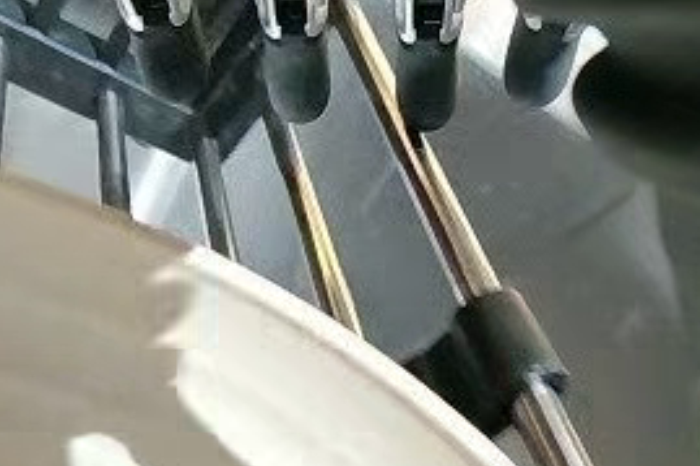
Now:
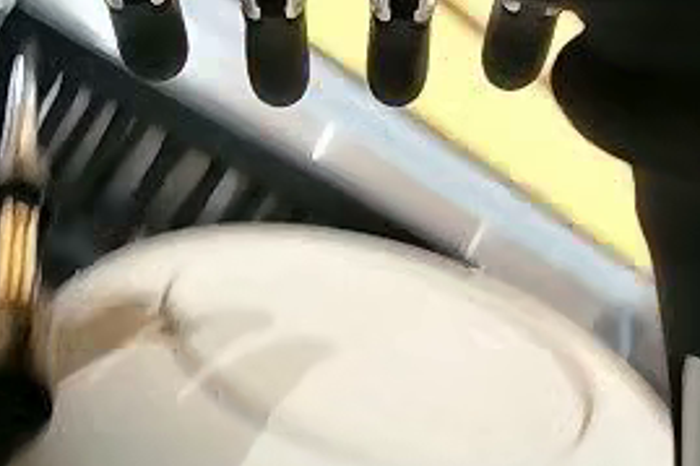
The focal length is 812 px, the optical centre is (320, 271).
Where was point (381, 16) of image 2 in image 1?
moved
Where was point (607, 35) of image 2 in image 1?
on the gripper
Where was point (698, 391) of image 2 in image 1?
on the gripper
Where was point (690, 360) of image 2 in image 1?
on the gripper
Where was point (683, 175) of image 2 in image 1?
on the gripper
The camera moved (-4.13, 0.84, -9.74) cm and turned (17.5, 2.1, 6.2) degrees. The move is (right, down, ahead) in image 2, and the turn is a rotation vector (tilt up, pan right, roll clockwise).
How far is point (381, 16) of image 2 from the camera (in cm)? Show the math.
Same point in image 1: it moved, so can't triangulate
Depth ≈ 17.4 cm
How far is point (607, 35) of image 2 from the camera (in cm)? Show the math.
Same point in image 1: it moves with the camera, so can't triangulate
Depth ≈ 6.3 cm
